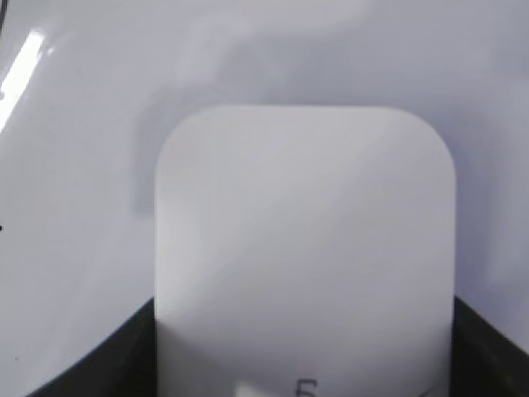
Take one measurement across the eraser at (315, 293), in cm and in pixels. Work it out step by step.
Physical size ≈ 6.1 cm
Edges: (155, 293), (453, 293)
Size in pixels = 453 - 155 = 298 px
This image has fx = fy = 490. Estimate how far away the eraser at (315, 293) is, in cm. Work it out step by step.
Depth = focal length × physical size / size in pixels = 490 × 6.1 / 298 = 10.0 cm
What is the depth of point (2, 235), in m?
0.130
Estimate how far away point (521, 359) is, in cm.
8.6
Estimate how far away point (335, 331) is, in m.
0.101
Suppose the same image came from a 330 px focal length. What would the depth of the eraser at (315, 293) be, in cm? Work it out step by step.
Depth = focal length × physical size / size in pixels = 330 × 6.1 / 298 = 6.8 cm
